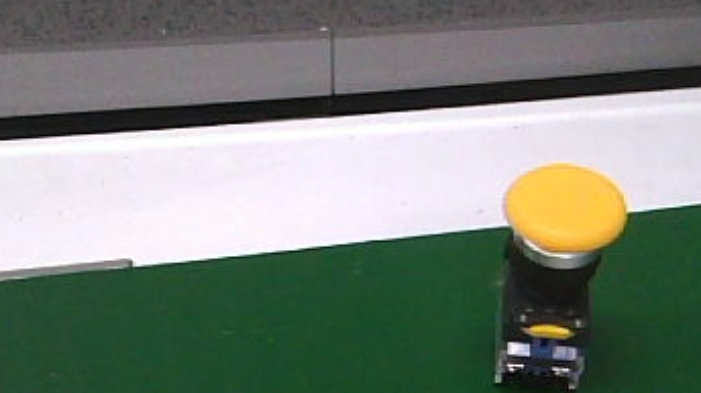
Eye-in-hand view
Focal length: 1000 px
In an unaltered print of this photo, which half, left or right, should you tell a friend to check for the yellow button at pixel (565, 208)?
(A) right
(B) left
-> A
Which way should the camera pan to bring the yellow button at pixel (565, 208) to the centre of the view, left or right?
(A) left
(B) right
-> B
